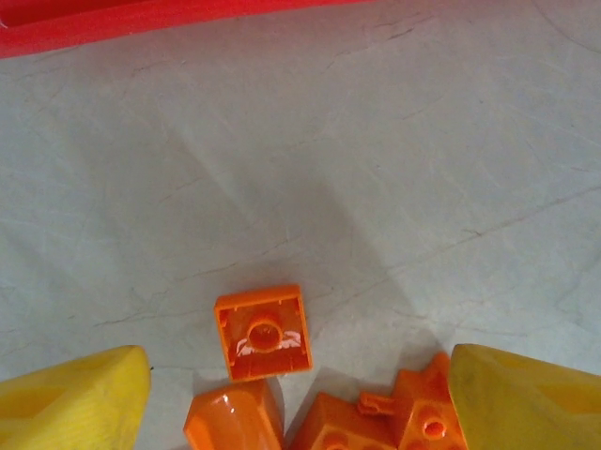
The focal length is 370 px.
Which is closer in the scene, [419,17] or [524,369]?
[524,369]

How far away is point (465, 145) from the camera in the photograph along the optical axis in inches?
5.36

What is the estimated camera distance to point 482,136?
0.136 metres

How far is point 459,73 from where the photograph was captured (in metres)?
0.130

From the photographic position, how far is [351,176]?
5.38 inches

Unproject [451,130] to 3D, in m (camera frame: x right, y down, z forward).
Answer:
(0.057, -0.035, 0.135)

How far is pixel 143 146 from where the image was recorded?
0.131m

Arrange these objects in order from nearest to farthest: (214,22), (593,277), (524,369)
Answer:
(524,369), (214,22), (593,277)

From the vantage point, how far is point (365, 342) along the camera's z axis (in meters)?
0.152

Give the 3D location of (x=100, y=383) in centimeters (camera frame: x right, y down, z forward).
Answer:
(-3.8, 3.1, 7.1)

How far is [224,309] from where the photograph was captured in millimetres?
134

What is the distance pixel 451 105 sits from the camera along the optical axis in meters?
0.133

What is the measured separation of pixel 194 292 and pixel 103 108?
0.074 m

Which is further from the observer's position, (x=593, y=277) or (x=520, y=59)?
(x=593, y=277)

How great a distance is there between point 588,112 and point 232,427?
181mm

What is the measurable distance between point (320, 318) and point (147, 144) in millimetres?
93

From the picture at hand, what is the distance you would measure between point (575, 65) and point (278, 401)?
6.81 inches

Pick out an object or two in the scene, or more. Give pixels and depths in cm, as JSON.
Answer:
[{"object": "square orange brick", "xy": [263, 331], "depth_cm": 13.7}]
